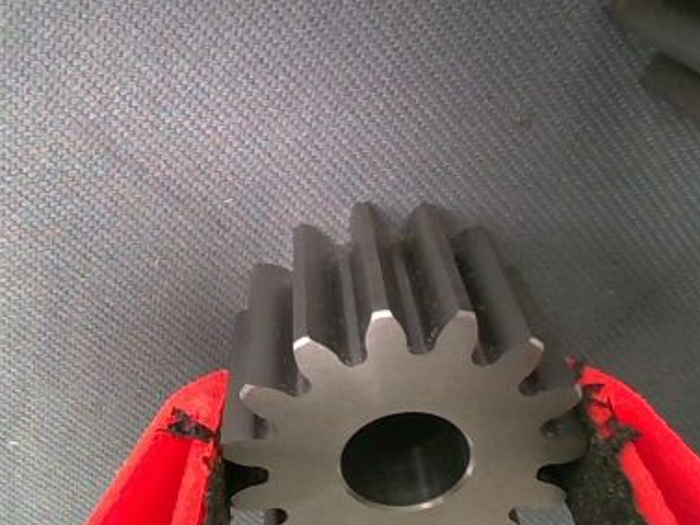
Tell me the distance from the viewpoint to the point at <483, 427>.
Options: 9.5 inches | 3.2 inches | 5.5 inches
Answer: 3.2 inches
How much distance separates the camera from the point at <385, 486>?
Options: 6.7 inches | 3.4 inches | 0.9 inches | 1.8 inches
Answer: 3.4 inches
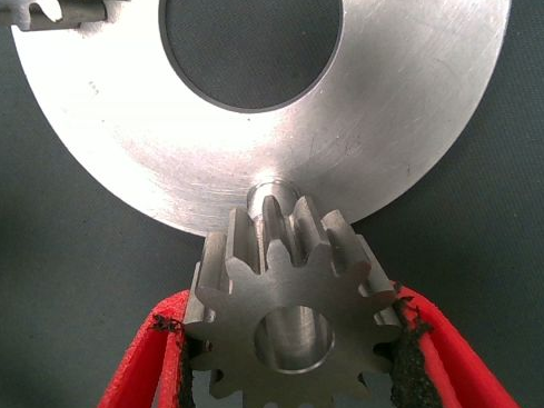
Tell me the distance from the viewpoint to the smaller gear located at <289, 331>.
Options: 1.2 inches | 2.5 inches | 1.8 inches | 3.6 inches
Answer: 3.6 inches
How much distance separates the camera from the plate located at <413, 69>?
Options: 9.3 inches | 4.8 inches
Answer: 4.8 inches
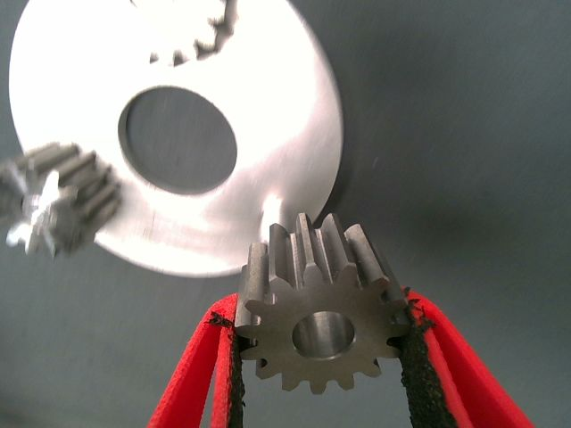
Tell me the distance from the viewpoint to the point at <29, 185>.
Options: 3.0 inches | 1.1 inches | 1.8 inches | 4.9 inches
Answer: 4.9 inches
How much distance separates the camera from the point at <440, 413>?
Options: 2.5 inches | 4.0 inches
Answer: 2.5 inches
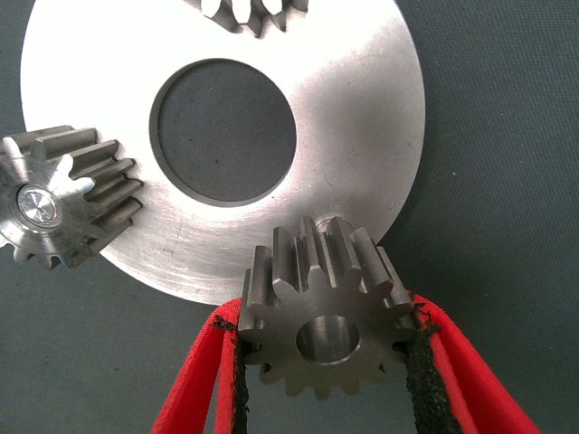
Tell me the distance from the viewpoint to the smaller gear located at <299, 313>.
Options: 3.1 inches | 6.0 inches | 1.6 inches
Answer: 3.1 inches
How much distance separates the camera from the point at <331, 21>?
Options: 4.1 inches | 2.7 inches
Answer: 4.1 inches
